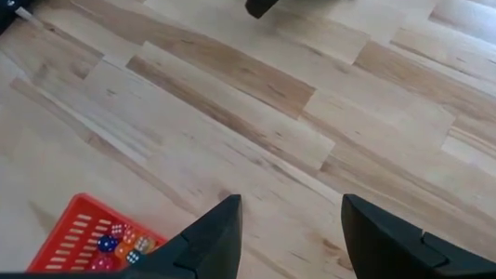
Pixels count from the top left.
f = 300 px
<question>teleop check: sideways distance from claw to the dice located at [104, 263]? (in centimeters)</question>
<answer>17.4 cm to the left</answer>
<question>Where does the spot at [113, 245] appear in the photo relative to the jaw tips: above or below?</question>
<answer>below</answer>
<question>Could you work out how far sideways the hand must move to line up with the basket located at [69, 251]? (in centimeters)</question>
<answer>20.0 cm to the left</answer>
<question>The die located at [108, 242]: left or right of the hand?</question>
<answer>left</answer>
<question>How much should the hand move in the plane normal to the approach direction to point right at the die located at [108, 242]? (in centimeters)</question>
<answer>17.2 cm to the left; 13.3 cm down</answer>
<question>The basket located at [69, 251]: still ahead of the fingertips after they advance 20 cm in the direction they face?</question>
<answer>nope</answer>
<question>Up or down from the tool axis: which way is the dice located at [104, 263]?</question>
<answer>down</answer>
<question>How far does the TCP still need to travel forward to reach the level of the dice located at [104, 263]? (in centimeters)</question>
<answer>14.3 cm</answer>
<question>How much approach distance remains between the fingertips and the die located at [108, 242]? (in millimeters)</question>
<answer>154 mm</answer>
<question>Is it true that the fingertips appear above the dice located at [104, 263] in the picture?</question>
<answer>yep</answer>
